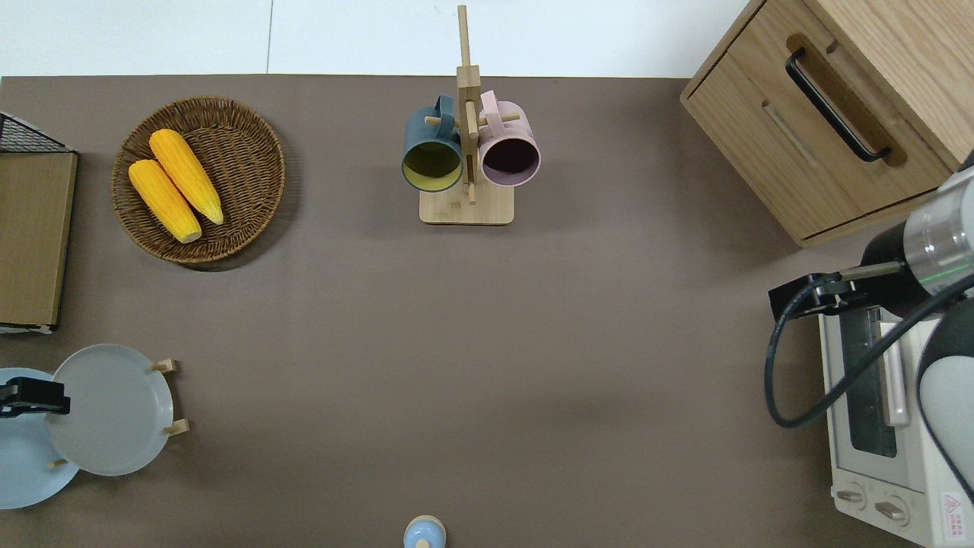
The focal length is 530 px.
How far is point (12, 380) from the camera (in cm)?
55.7
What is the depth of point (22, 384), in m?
0.561
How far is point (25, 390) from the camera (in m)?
0.563
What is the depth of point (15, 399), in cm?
55.3
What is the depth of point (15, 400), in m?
0.553
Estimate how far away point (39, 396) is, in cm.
57.7
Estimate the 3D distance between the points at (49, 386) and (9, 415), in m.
0.046
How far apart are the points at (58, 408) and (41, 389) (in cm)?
5.9
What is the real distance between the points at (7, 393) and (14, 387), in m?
0.008
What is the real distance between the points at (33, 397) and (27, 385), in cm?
1.5
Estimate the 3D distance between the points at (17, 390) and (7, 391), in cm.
1.0
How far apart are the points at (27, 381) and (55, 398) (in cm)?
4.0
